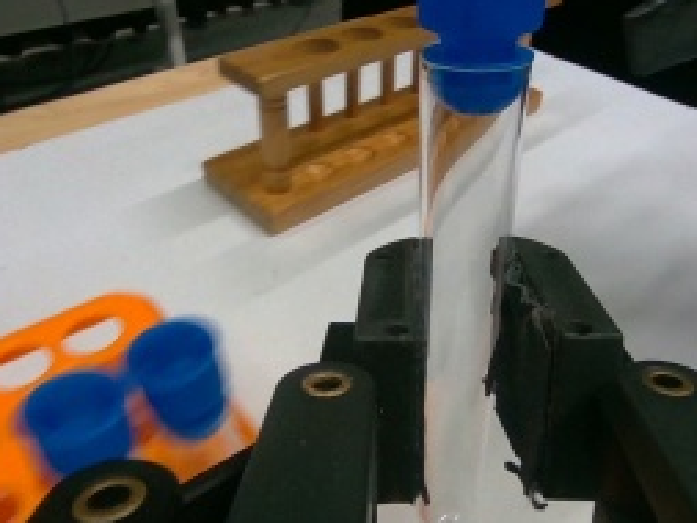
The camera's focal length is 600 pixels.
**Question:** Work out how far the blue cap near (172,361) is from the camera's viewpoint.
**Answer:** 10.4cm

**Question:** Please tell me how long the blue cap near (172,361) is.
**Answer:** 2.1cm

